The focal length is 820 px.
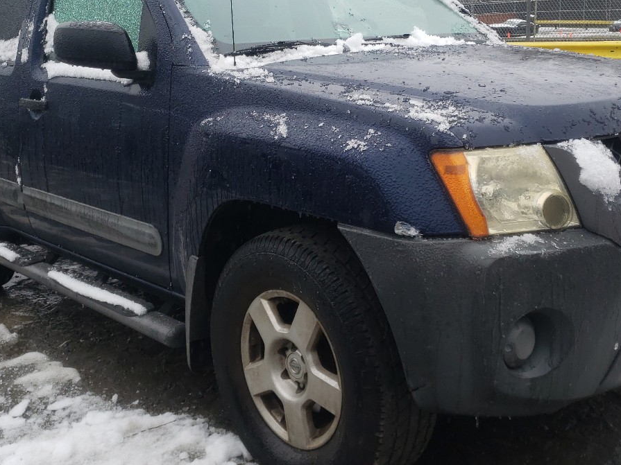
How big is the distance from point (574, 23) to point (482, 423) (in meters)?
8.66

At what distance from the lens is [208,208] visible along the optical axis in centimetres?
258

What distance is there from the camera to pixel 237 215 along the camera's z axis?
2.62m

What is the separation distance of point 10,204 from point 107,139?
3.36ft

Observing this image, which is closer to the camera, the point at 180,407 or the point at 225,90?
the point at 225,90

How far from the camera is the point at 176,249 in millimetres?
2806

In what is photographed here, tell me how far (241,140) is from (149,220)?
66 cm

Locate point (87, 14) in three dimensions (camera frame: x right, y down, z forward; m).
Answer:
(-0.90, -0.88, 3.29)

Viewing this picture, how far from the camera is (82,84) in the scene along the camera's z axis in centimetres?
316

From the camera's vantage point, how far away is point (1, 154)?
378 centimetres

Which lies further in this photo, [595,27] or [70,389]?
[595,27]

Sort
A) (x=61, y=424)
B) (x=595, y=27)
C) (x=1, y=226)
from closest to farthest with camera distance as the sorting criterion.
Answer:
(x=61, y=424)
(x=1, y=226)
(x=595, y=27)

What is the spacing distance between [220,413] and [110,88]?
126 cm

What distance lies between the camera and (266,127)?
2.37m

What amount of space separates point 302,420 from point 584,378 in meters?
0.82

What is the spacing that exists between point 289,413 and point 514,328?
0.79 meters

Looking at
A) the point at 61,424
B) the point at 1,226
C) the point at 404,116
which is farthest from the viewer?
the point at 1,226

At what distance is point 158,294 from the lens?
10.2 ft

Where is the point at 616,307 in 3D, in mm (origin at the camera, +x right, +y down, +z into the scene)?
(775, 189, 2061)

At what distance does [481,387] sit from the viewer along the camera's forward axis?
2.01 metres

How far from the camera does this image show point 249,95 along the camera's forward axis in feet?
8.21

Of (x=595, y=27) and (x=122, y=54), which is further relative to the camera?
(x=595, y=27)

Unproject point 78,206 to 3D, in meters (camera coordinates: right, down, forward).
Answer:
(-0.92, -0.10, 3.28)
